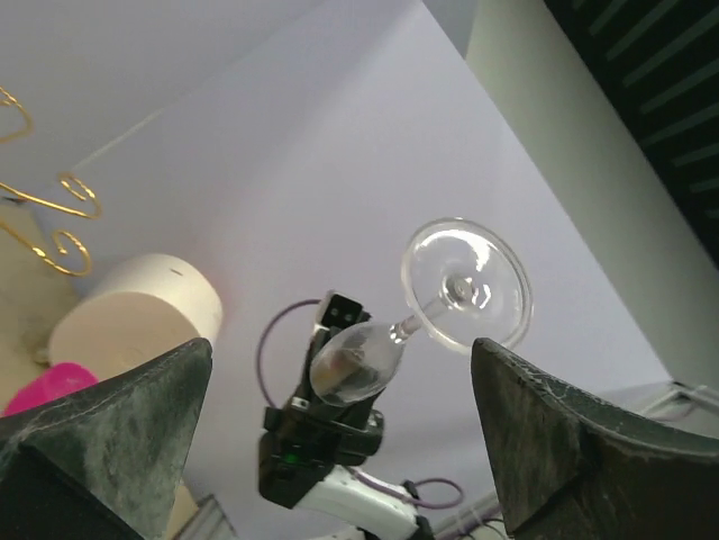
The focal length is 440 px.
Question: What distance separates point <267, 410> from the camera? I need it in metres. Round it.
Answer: The camera is 0.51 m from point <267, 410>.

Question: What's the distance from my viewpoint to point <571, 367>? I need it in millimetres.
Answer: That's 854 mm.

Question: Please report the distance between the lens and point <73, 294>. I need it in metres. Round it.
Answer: Approximately 0.88 m.

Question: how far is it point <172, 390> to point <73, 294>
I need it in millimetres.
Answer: Roughly 938 mm.

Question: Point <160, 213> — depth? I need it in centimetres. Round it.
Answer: Somewhere near 92 cm.

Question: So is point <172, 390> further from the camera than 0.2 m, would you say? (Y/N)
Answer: N

